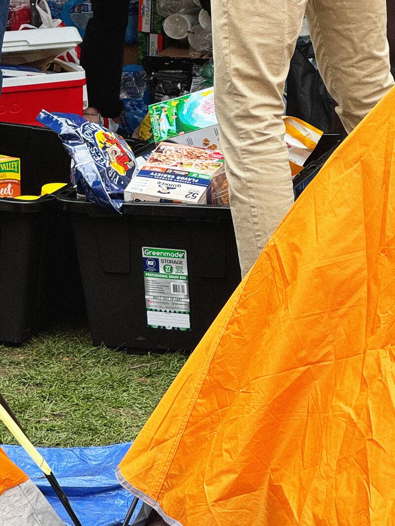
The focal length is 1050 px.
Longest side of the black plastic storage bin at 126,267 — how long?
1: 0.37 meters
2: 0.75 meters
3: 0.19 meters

2

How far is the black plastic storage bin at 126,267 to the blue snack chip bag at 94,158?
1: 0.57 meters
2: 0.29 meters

2

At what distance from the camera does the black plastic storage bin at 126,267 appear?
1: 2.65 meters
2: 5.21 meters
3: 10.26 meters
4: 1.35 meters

1

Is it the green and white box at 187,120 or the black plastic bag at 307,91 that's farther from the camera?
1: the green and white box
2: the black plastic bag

2

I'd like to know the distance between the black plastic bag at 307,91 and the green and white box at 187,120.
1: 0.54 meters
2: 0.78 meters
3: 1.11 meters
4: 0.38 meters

2

